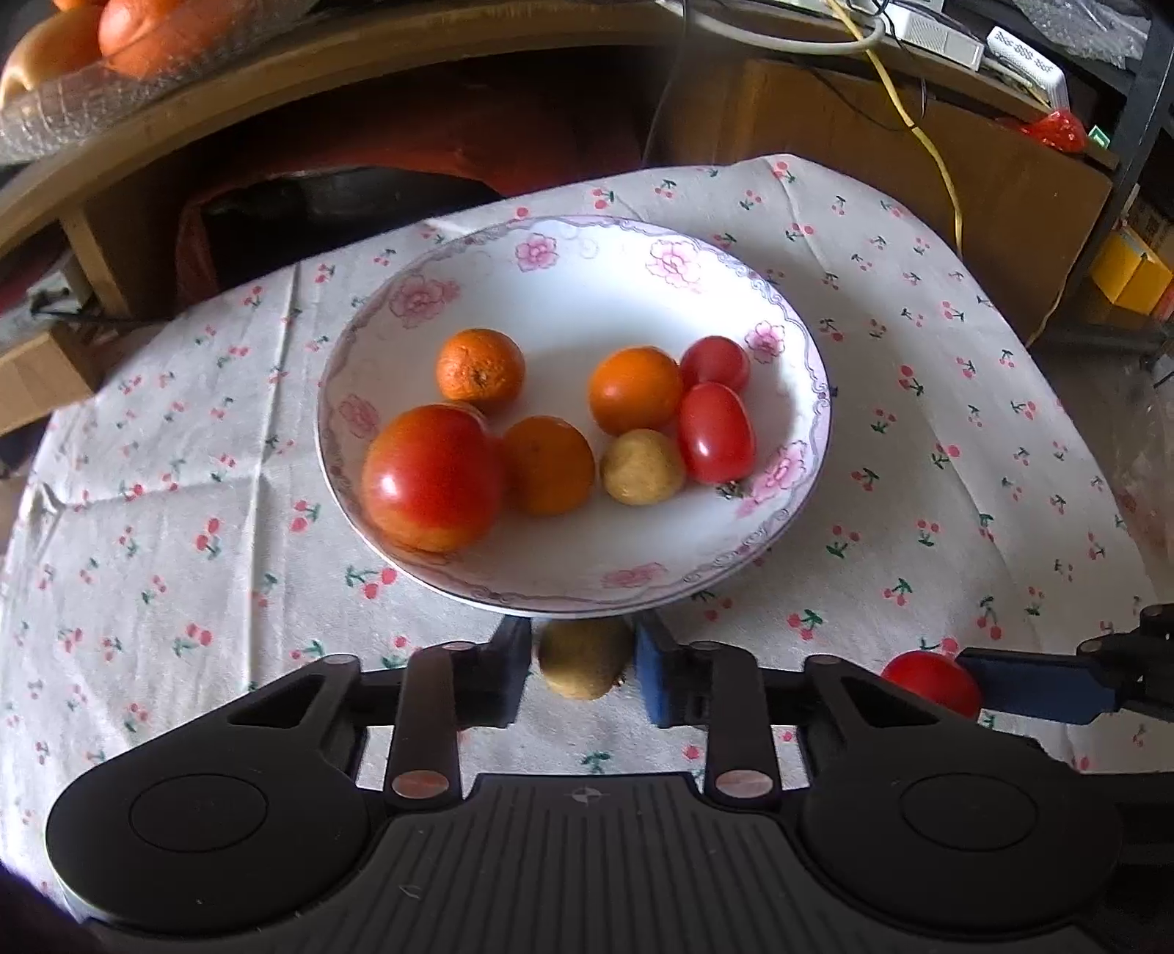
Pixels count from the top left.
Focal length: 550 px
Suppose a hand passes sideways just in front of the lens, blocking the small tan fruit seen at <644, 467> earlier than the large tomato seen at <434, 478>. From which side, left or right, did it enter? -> Right
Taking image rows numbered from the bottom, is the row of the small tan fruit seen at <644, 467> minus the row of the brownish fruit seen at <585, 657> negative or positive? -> Positive
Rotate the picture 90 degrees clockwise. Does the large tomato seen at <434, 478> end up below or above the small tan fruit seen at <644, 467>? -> Above
